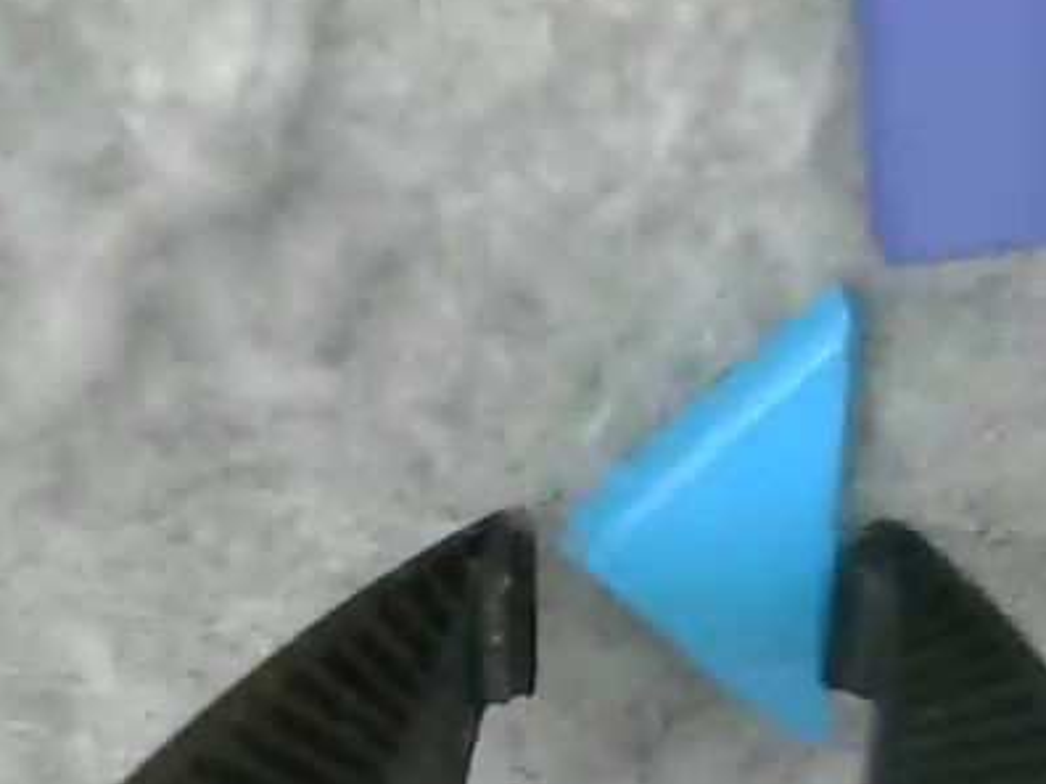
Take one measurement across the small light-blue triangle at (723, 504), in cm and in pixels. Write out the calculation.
Actual size: about 2.4 cm
Opposite edges: (587, 492), (842, 516)
Size in pixels = sqrt((842 - 587)^2 + (516 - 492)^2) = 256 px
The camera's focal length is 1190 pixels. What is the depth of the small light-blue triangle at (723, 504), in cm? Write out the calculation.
Depth = focal length * actual size / size in pixels = 1190 * 2.4 / 256 = 11.2 cm
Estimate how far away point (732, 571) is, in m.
0.113
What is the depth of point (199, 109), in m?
0.097
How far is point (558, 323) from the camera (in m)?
0.107
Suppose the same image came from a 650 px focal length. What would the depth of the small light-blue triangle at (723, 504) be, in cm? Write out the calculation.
Depth = focal length * actual size / size in pixels = 650 * 2.4 / 256 = 6.1 cm
